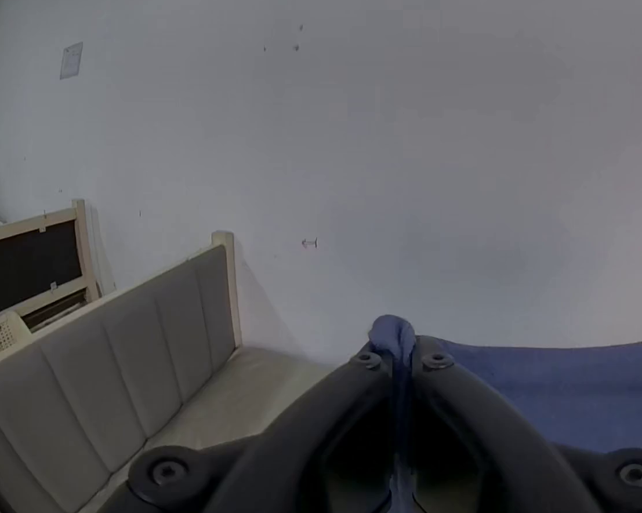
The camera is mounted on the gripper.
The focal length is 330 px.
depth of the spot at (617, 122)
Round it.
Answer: 55 centimetres or so.
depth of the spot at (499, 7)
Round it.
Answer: 57 centimetres or so.
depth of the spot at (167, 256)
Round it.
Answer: 119 centimetres or so.
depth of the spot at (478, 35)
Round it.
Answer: 62 centimetres or so.
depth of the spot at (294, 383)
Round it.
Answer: 97 centimetres or so.
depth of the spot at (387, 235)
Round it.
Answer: 87 centimetres or so.
